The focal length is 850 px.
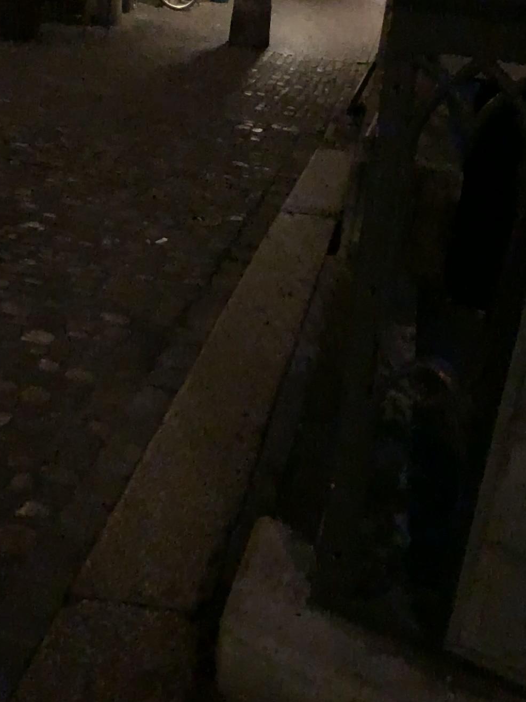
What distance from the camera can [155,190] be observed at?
441cm

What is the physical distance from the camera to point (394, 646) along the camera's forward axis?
1413 mm

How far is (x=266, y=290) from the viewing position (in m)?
3.23

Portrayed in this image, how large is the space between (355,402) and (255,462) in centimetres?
92

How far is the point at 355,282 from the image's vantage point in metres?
1.26

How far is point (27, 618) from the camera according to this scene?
1.74 m

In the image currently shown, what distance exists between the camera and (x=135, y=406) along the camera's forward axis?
248 cm

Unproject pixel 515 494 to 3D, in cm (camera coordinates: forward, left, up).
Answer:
(120, -35, -20)

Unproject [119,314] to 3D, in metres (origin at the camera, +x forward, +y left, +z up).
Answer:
(3.03, 0.52, 0.13)

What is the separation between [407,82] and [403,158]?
11cm

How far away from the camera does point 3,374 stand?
255 centimetres

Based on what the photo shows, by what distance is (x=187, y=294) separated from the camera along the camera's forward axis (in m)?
3.29

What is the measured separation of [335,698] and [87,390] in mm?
1380

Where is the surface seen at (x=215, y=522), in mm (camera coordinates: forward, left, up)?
(1977, 110, -393)

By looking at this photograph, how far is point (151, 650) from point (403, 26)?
1190mm

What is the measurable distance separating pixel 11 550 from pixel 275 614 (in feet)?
2.40

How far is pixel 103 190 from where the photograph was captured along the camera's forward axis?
4273mm
